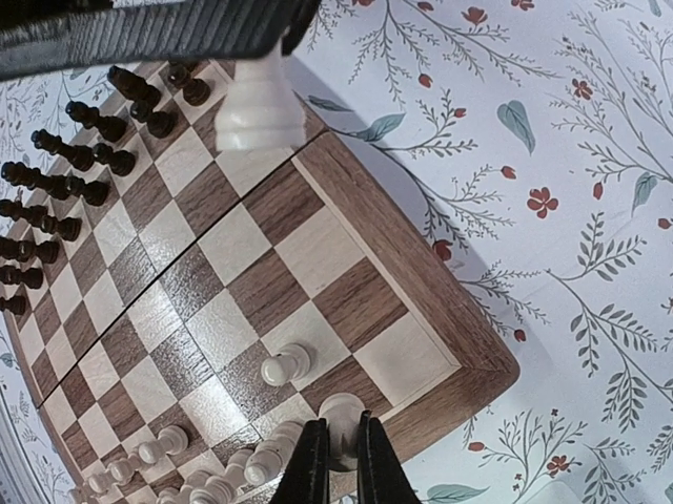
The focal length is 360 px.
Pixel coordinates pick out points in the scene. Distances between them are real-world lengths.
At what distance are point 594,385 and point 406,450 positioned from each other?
4.17 inches

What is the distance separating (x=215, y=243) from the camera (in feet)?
0.549

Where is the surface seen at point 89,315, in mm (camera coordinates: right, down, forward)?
(-151, 41, 180)

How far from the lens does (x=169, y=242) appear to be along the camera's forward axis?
17.3 centimetres

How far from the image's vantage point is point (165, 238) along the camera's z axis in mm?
174

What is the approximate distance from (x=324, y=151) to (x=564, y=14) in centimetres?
19.4

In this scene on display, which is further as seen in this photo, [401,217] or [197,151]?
[197,151]

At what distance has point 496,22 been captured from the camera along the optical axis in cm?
17.9

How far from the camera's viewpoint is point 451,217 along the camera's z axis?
0.172 meters

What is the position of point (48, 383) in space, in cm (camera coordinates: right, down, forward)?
(-20.4, 9.5, 18.4)

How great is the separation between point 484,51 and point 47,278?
32.1 centimetres

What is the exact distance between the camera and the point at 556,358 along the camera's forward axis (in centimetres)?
15.2

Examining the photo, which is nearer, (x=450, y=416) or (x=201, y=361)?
(x=450, y=416)

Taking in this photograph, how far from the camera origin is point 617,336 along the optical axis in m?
0.146

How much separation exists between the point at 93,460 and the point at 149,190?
182 mm

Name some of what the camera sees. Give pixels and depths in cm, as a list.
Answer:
- lone pale pawn [285, 363]: 13.2 cm
- board [421, 285]: 14.6 cm

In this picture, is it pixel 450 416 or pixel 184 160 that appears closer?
pixel 450 416

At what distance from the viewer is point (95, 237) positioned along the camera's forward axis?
7.33 inches
